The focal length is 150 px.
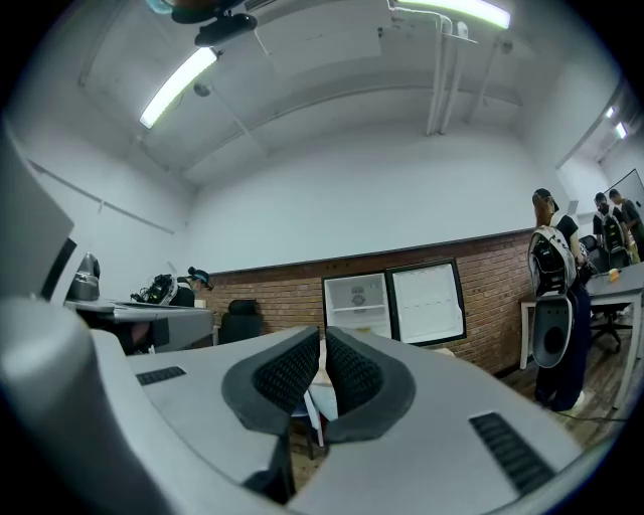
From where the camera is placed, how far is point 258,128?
1597 mm

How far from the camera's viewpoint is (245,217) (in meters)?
1.766

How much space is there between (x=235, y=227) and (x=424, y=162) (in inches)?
91.74

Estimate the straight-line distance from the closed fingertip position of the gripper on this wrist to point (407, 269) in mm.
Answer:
862

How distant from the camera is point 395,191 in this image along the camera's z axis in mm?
1327

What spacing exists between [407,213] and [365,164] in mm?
714

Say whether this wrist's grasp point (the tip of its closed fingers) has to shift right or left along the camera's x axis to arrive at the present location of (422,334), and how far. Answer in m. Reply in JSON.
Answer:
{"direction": "right", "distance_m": 0.559}

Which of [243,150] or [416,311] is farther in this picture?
[243,150]

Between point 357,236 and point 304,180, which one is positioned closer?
point 357,236

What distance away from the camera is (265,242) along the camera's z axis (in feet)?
5.204

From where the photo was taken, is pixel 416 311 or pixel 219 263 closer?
pixel 416 311

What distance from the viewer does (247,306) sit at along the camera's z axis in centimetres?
145.2

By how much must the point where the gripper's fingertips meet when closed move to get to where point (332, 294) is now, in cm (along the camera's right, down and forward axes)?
(7.8, 24.8, 99.7)

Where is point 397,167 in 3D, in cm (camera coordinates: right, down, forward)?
(78.5, -90.2, 137.8)

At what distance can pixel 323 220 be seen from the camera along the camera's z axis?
1.458 meters

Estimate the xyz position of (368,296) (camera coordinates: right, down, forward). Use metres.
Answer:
(0.343, 0.320, 1.092)

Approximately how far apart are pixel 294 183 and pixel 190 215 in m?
2.177

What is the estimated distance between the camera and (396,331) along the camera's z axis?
750 mm

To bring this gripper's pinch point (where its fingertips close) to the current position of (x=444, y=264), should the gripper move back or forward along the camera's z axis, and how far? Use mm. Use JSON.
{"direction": "forward", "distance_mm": 630}

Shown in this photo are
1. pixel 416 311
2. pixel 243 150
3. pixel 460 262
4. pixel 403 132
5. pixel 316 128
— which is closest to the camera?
pixel 416 311

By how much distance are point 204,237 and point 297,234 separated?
157.6 centimetres

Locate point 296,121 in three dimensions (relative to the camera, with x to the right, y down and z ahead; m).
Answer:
(-0.339, -1.692, 1.571)

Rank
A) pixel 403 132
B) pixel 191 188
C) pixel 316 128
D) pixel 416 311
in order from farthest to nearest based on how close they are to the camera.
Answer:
pixel 191 188
pixel 316 128
pixel 403 132
pixel 416 311

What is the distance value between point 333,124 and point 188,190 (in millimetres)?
2872

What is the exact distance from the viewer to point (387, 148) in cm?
146.1

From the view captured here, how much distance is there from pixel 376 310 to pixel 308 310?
669mm

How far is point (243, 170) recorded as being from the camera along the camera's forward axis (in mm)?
2050
